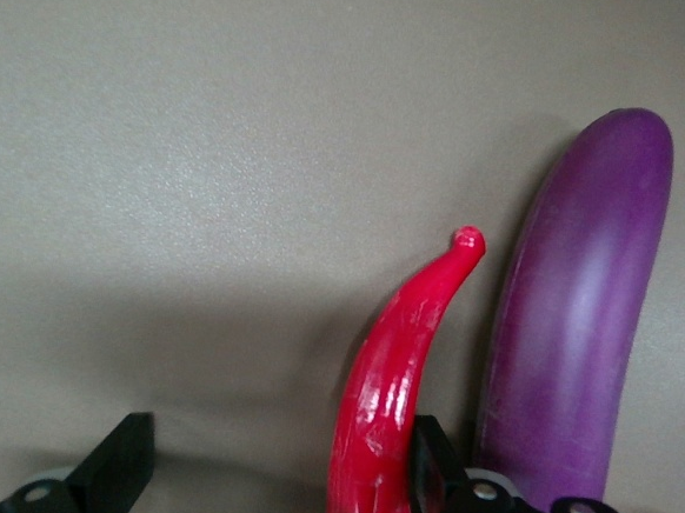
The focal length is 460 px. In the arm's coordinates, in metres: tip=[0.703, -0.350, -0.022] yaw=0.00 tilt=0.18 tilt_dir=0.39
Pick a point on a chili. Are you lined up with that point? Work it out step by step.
Chili: at (390, 390)
Going straight down, the gripper lands at: (283, 425)
Gap right in the image ≈ 0.028 m
Gap up in the image ≈ 0.022 m
Image right, in the arm's axes = (cos(yaw), sin(yaw)) = (cos(0.00), sin(0.00)) = (1.000, 0.000)
Image up, in the arm's axes = (-sin(yaw), cos(yaw)) = (0.000, 1.000)
Move = gap right × image right + gap up × image up = 0.028 × (1.000, 0.000) + 0.022 × (0.000, 1.000) = (0.028, 0.022) m
New position = tip + move = (0.703, -0.350) + (0.028, 0.022) = (0.731, -0.328) m
Distance to move = √(0.028² + 0.022²) = 0.036 m
Lined up (within 0.02 m)? 0.036 ≥ 0.02, so no
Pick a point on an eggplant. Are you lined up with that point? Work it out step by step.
Eggplant: at (573, 342)
Going straight down, the gripper lands at: (283, 425)
Gap right in the image ≈ 0.081 m
Gap up in the image ≈ 0.035 m
Image right, in the arm's axes = (cos(yaw), sin(yaw)) = (cos(0.00), sin(0.00)) = (1.000, 0.000)
Image up, in the arm's axes = (-sin(yaw), cos(yaw)) = (0.000, 1.000)
Move = gap right × image right + gap up × image up = 0.081 × (1.000, 0.000) + 0.035 × (0.000, 1.000) = (0.081, 0.035) m
New position = tip + move = (0.703, -0.350) + (0.081, 0.035) = (0.784, -0.315) m
Distance to move = √(0.081² + 0.035²) = 0.088 m
Lined up (within 0.02 m)? 0.088 ≥ 0.02, so no
